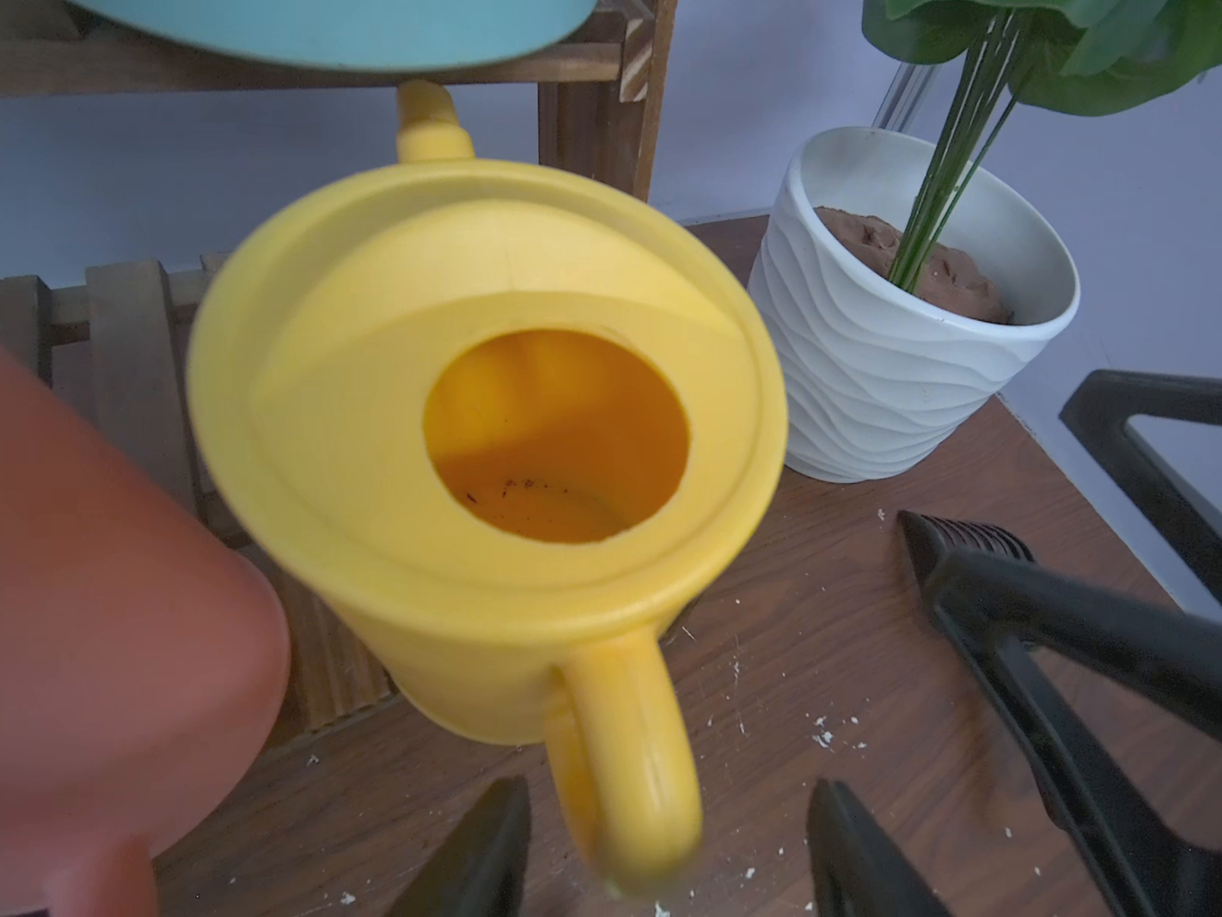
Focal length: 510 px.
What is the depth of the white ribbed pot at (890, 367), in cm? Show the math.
Real size ≈ 17.7 cm
Edge pixels: (779, 194), (976, 408)
Size in pixels = sqrt((976 - 779)^2 + (408 - 194)^2) = 291 px
Depth = focal length * real size / size in pixels = 510 * 17.7 / 291 = 31.0 cm
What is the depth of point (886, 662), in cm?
38.7
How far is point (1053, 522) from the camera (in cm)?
48.1
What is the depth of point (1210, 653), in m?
0.081
